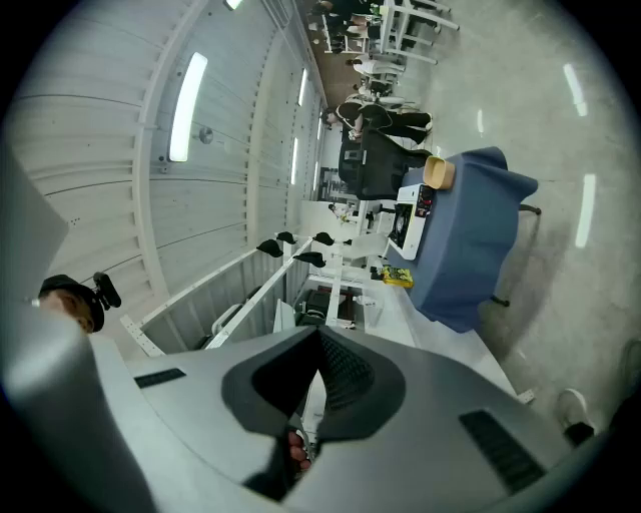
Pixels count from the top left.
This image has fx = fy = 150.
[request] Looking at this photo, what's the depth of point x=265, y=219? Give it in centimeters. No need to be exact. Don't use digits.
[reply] Three hundred forty-six centimetres
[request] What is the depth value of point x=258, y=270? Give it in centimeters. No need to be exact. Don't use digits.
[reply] One hundred fifty-nine centimetres
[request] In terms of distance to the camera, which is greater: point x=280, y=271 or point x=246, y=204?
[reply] Point x=246, y=204
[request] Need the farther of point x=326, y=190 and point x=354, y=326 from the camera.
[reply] Point x=326, y=190
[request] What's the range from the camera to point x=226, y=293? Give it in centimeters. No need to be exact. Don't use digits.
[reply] One hundred eleven centimetres
